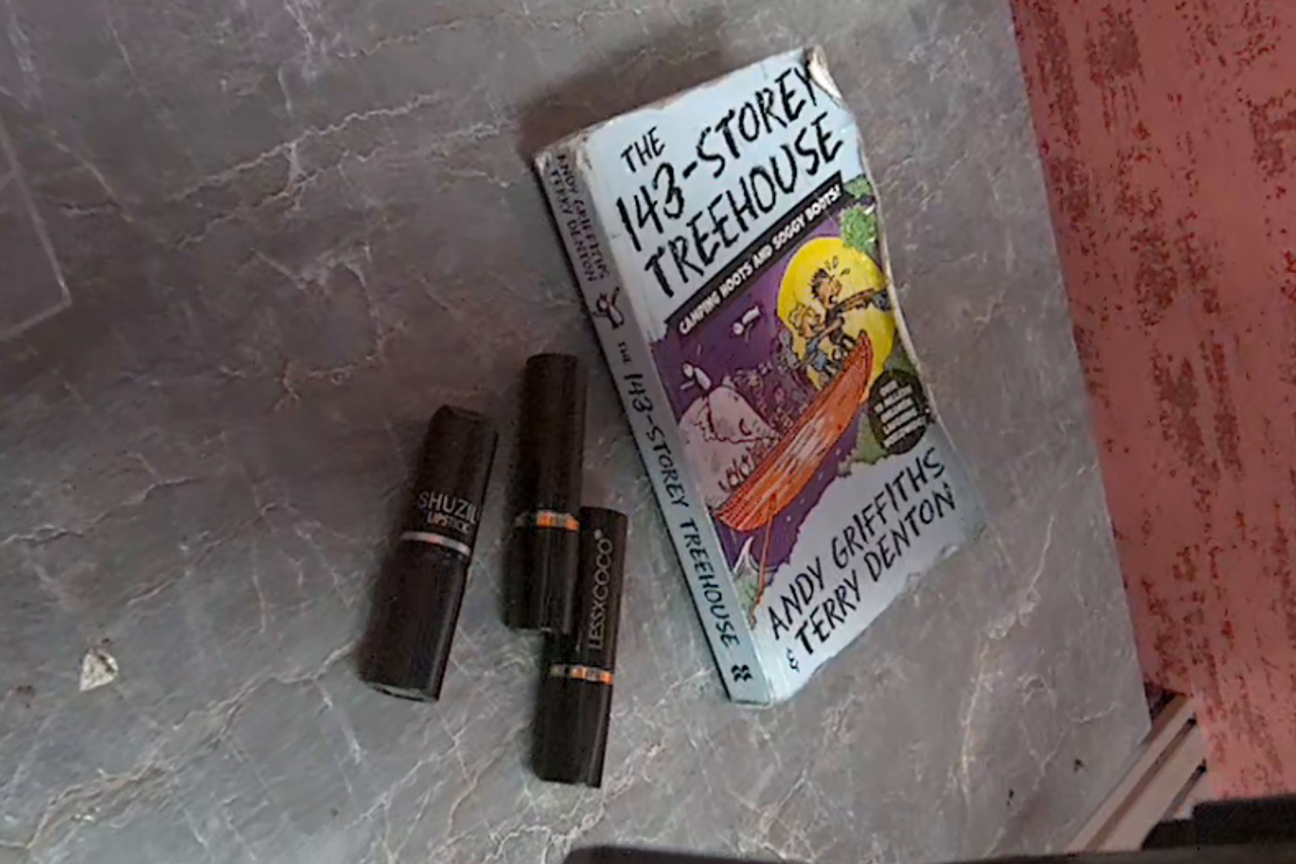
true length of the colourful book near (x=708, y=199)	0.194 m
